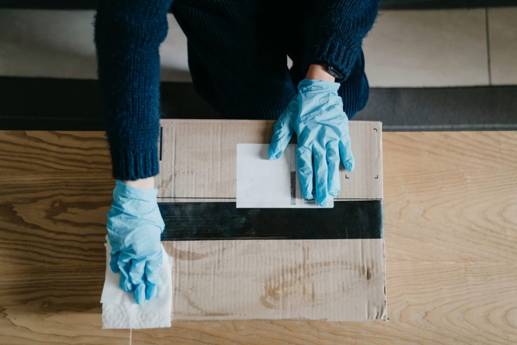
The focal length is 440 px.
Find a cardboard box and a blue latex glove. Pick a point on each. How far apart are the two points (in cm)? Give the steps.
Cardboard box: at (257, 254), depth ≈ 71.4 cm
Blue latex glove: at (316, 137), depth ≈ 72.7 cm
Offset across the image ≈ 21.5 cm
Depth offset = 72.7 - 71.4 = 1.3 cm
Total distance = √(offset across the image² + depth offset²) = √(21.5² + 1.3²) = 21.5 cm
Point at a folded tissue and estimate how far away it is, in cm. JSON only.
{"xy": [127, 304], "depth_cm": 68.5}
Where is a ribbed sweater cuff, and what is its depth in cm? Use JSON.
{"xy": [335, 56], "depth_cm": 71.7}
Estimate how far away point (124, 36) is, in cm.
63.1
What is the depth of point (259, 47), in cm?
85.2
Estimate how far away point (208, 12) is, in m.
0.812
